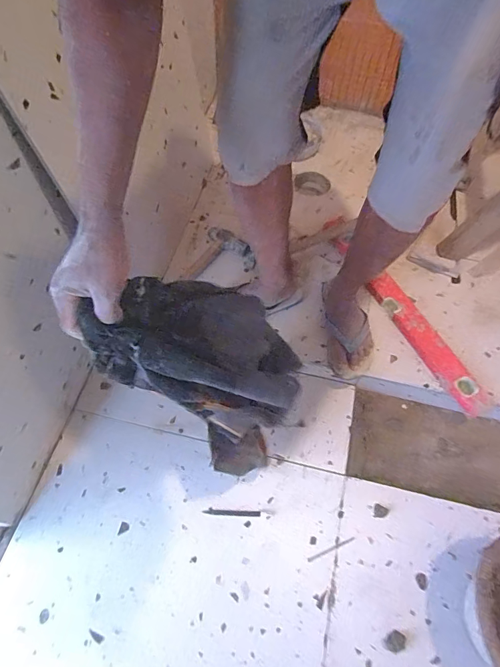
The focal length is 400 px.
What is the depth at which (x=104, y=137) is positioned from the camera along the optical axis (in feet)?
1.26

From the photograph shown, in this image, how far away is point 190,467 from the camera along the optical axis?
81.6 centimetres

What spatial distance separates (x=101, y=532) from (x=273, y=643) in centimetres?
35.8

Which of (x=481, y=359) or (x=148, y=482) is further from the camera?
(x=481, y=359)

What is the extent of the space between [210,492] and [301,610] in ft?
0.83

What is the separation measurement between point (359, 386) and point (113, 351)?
63.6cm

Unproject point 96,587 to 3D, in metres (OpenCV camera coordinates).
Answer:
(-0.270, 0.447, 0.705)

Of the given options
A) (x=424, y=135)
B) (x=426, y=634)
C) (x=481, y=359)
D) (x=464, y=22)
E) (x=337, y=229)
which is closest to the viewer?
(x=464, y=22)

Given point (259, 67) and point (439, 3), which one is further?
point (259, 67)

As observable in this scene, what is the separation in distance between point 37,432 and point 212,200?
730mm

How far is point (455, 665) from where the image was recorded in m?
0.64

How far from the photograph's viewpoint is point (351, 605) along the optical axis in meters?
0.69

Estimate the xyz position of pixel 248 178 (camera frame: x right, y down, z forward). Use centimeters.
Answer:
(-0.3, -23.5, 60.8)

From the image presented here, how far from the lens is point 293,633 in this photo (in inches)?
26.52

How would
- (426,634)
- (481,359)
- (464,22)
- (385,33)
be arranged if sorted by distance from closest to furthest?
(464,22)
(426,634)
(481,359)
(385,33)

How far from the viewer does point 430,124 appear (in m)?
0.46

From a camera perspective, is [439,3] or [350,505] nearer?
[439,3]

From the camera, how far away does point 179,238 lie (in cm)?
104.5

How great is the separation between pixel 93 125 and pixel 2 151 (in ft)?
0.82

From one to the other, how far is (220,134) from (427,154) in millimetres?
273

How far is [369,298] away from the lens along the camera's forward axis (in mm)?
947

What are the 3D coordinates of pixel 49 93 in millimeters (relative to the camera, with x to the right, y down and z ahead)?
(-283, -339, 564)

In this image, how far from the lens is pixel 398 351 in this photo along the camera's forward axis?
0.89 m
